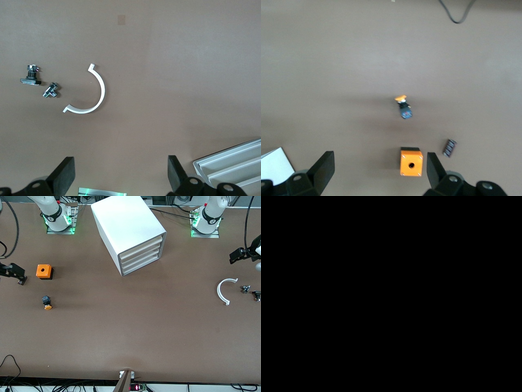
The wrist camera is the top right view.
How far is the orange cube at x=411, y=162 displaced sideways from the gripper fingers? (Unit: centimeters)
8.1 cm to the right.
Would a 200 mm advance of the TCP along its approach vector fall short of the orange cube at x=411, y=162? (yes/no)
Yes
